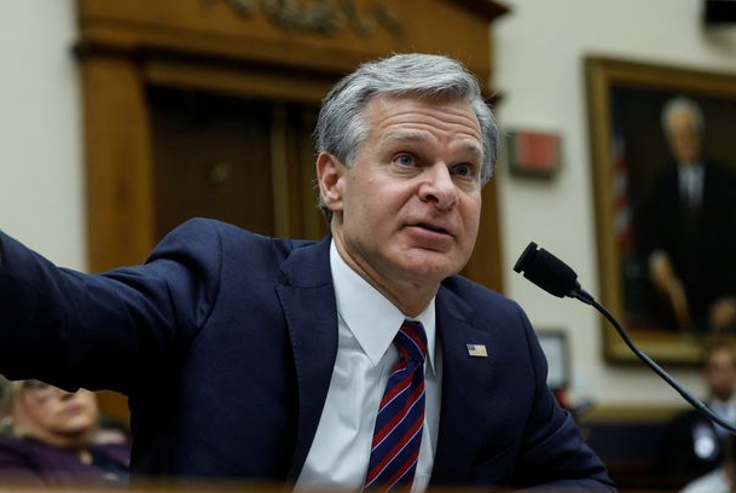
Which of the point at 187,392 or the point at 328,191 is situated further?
the point at 328,191

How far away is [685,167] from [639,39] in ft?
2.93

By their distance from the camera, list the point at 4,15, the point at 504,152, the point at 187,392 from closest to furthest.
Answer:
the point at 187,392 → the point at 4,15 → the point at 504,152

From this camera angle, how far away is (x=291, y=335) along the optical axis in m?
2.41

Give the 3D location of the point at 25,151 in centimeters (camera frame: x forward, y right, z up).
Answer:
(677, -164, 45)

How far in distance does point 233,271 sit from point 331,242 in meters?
0.31

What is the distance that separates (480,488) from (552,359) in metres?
6.23

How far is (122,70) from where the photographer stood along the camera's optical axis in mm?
7061

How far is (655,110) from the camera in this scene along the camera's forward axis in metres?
9.33

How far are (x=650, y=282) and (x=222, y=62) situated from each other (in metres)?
3.33

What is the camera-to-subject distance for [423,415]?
2481mm

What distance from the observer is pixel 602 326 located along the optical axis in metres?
8.92

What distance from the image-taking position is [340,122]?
2.70 metres

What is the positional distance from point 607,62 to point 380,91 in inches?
265

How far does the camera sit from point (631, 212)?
30.0ft

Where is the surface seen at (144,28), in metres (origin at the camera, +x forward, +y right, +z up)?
(7.11, -1.12, 1.10)

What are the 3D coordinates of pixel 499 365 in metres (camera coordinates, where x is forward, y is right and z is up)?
(2.66, 0.24, -0.22)

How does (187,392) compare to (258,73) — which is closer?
(187,392)

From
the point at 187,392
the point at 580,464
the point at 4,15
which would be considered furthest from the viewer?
the point at 4,15

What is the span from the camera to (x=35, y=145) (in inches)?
268

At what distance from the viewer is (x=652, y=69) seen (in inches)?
367

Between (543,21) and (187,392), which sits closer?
(187,392)

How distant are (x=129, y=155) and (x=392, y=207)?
4.71 meters
